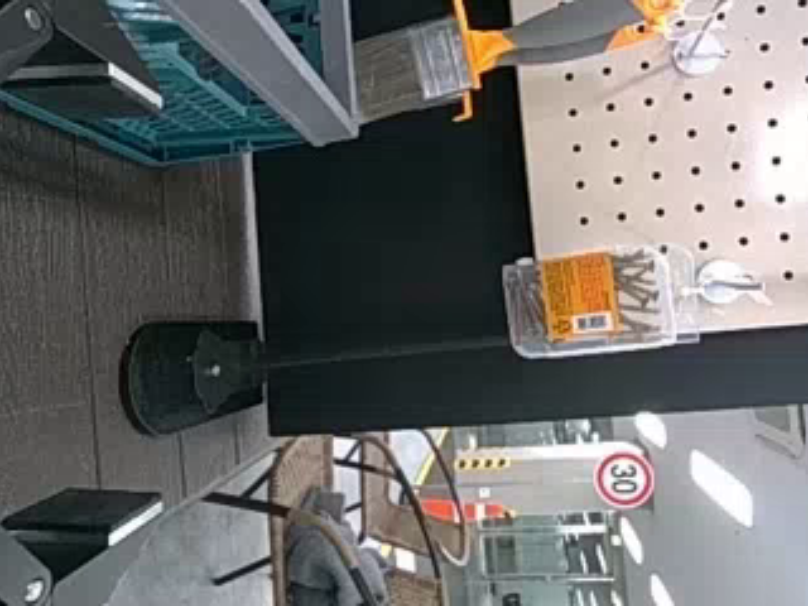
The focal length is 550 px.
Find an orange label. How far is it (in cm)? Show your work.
Position in the image: (576, 276)
Opposite edges: (575, 258), (585, 338)
Span in the image = √((585 - 575)² + (338 - 258)²) = 81 px
True span ≈ 5.1 cm
Depth = focal length · true span / span in the image = 550 · 5.1 / 81 = 34.6 cm
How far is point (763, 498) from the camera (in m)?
3.723
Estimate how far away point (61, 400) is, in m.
0.331
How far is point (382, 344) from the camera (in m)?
0.515
